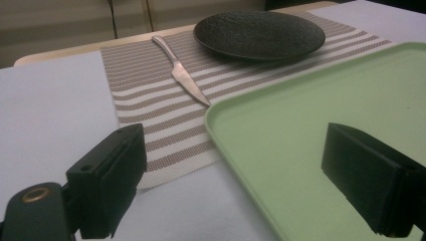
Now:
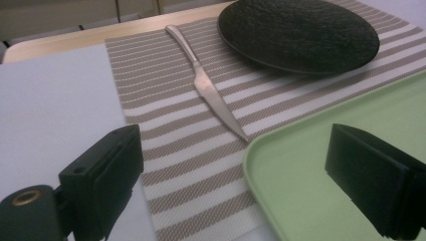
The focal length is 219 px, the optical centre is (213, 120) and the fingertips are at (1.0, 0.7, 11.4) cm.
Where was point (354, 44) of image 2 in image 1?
[306, 41]
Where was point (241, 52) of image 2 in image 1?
[212, 48]
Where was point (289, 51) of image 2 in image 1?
[254, 48]
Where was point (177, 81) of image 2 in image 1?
[158, 73]
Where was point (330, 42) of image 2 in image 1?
[287, 42]
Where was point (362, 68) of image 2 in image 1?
[313, 59]
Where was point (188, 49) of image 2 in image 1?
[169, 51]
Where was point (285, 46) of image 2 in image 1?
[251, 46]
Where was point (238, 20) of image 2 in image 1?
[212, 29]
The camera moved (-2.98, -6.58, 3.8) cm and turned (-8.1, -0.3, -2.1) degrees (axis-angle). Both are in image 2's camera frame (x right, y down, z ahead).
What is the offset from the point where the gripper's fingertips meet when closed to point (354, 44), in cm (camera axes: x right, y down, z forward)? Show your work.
Same point in image 1: (306, 41)
Lens distortion: small
Corrected for the turn = (306, 41) rotated by (8.1, 0.3, 2.1) degrees = (317, 7)
Shift in x = 317 − 354 = -37 px
Pixels from centre = 317 − 213 = 104 px
Depth = (focal length × move right − pixels from centre × move ahead) / shift = (219 × (-2.98) − 104 × 3.8) / (-37) = (-652.62 − 395.2) / (-37) = -1047.82 / (-37) = 28.3 cm
Right of the camera ≈ 18.4 cm
Down from the camera ≈ -10.0 cm
Offset = (right, down, depth) − fingertips = (18.4, -10.0, 28.3) − (1.0, 0.7, 11.4) = (17.4, -10.7, 16.9) cm
Is that point where the fingertips would close? no
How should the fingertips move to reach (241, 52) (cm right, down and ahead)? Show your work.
Same point in image 1: (212, 48)
Lens distortion: small
Corrected for the turn = (212, 48) rotated by (8.1, 0.3, 2.1) degrees = (217, 12)
Shift in y = 12 − 52 = -40 px
Pixels from centre = 12 − 120 = -108 px
Depth = (focal length × move down − pixels from centre × move ahead) / shift = (219 × (-6.58) − (-108) × 3.8) / (-40) = (-1441.02 − (-410.4)) / (-40) = -1030.62 / (-40) = 25.8 cm
Right of the camera = (x − centre x) × depth / focal length = (241 − 213) × 25.8 / 219 = 3.3 cm
Down from the camera = (y − centre y) × depth / focal length = (52 − 120) × 25.8 / 219 = -8.0 cm
Offset = (right, down, depth) − fingertips = (3.3, -8.0, 25.8) − (1.0, 0.7, 11.4) = (2.3, -8.7, 14.4) cm
Is that point where the fingertips would close? no
